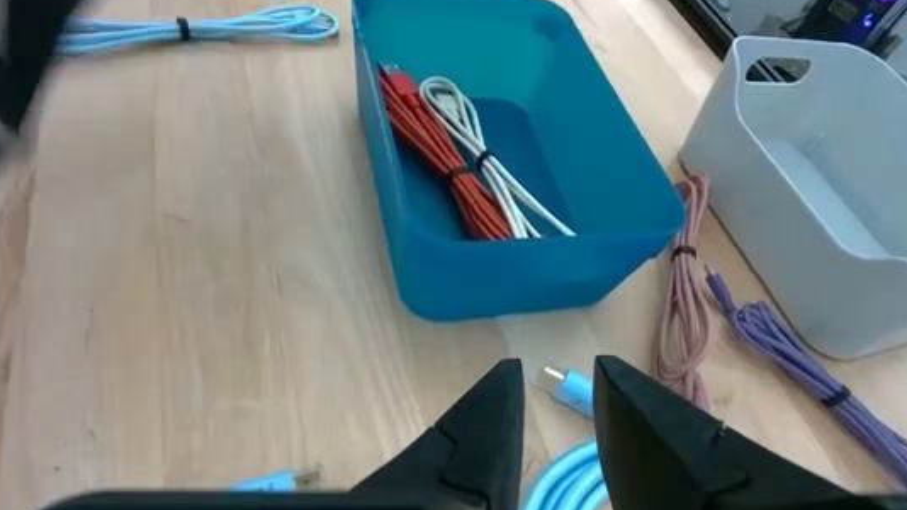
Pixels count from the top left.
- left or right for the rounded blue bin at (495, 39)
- Left, I think.
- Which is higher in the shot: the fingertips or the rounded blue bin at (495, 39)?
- The rounded blue bin at (495, 39) is higher in the shot.
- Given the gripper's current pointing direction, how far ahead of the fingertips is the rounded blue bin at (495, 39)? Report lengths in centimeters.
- That'd be 27.0 cm.
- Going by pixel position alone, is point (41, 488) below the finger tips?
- Yes.
